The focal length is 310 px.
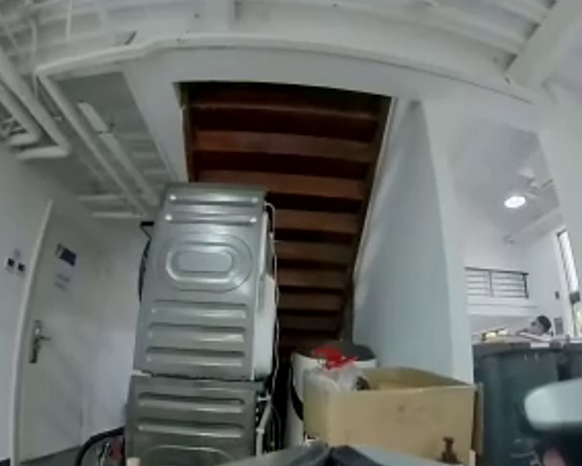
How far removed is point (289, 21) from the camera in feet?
5.175

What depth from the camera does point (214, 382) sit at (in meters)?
1.068

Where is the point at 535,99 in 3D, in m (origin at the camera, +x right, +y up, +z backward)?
(1.418, 0.877, -1.510)

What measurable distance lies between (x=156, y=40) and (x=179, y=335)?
139.7 cm

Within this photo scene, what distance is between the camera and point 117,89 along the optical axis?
6.471 ft

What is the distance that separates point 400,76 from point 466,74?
0.360 metres

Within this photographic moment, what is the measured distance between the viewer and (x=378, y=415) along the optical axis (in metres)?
0.788

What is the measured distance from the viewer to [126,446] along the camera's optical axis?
950 millimetres

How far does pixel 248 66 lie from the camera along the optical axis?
1607mm

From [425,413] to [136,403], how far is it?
1056mm

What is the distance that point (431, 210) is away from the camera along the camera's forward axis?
1460 millimetres

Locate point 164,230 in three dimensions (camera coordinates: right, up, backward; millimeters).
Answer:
(-542, 20, -1321)

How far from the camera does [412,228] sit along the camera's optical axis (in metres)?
1.675

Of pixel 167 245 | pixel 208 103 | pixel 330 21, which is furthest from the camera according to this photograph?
pixel 208 103

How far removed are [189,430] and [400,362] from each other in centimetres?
120.4

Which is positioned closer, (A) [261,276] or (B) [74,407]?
(A) [261,276]

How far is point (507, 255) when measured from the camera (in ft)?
15.102

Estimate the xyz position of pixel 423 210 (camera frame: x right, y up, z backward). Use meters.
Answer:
(0.691, 0.137, -1.559)

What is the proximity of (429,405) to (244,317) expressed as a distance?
29.56 inches

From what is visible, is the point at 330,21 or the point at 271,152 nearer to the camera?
the point at 330,21

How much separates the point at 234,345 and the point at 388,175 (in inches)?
64.16

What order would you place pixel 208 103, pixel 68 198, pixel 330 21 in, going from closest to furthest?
pixel 330 21 < pixel 208 103 < pixel 68 198

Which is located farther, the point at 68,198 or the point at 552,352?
the point at 68,198
